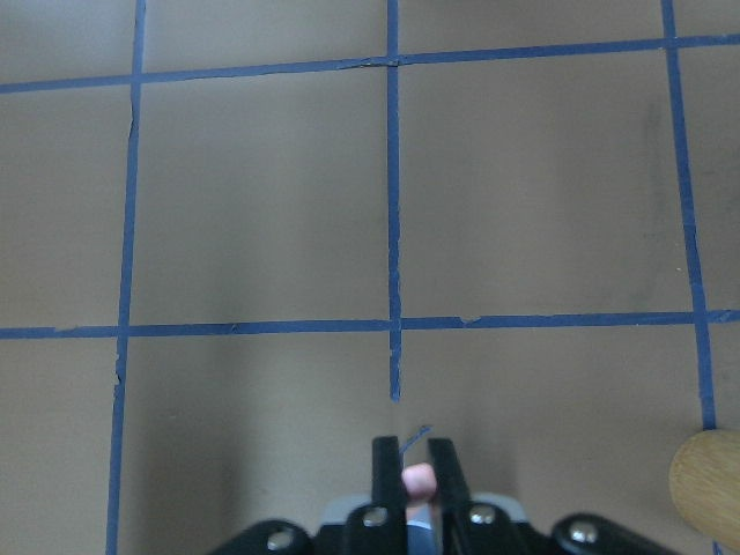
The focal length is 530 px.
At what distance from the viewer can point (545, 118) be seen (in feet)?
1.520

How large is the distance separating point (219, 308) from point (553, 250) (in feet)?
0.951

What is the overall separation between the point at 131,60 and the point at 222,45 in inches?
3.57

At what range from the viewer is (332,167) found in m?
0.476

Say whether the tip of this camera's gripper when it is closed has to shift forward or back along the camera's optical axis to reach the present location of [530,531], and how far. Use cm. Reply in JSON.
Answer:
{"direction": "back", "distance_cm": 4.3}

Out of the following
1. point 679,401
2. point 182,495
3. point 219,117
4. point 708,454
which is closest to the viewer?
point 708,454

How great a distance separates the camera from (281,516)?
436 millimetres

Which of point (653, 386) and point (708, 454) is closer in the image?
point (708, 454)

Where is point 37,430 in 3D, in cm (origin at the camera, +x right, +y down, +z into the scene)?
(-29.8, 13.8, 46.7)

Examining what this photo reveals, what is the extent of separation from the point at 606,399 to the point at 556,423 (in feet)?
0.144

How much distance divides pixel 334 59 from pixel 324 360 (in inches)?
10.73

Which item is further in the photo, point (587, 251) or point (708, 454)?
point (587, 251)

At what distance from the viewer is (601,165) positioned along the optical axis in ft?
1.484

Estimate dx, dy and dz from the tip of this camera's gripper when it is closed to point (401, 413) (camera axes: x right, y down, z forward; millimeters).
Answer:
(10, 54, 279)

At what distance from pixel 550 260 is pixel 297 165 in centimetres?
23.5

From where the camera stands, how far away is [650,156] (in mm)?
449

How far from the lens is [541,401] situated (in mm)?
430

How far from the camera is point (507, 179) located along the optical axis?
0.459 m

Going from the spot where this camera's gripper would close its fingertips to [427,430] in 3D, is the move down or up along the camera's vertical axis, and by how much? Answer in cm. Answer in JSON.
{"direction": "down", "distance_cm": 6.7}

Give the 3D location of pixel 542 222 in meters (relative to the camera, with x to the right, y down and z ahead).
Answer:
(0.140, -0.043, 0.450)

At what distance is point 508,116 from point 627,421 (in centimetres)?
27.1

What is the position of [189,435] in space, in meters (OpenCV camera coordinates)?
(-0.159, 0.137, 0.453)

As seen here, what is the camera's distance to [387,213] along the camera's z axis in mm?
464

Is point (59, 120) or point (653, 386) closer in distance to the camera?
point (653, 386)

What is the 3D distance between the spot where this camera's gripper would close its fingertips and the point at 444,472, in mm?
27

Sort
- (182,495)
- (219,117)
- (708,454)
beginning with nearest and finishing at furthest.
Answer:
(708,454) < (182,495) < (219,117)

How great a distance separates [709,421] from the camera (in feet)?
1.365
